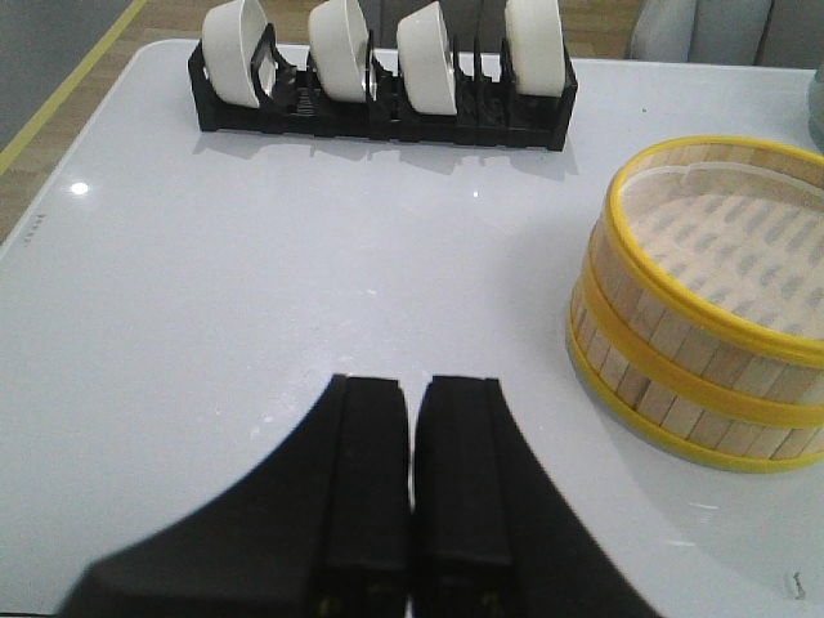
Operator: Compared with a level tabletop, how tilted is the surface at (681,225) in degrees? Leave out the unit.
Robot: 0
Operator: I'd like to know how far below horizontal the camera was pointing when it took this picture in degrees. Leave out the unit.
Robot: 48
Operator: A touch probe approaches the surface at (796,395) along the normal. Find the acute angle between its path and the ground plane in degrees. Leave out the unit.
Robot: 0
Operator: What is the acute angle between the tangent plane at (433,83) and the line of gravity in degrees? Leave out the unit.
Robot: 2
